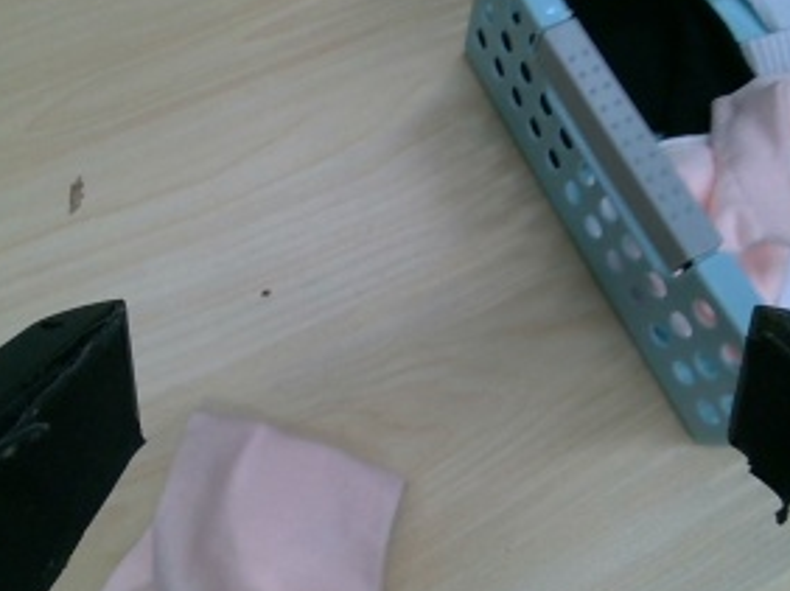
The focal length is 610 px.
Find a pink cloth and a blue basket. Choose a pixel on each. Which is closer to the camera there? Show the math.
Pink cloth: pixel (261, 550), depth: about 21.2 cm
Blue basket: pixel (665, 242), depth: about 16.3 cm
Compare the depths: 16.3 < 21.2
Closer: blue basket
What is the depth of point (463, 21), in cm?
27.7
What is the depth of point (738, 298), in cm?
15.4
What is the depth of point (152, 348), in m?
0.230
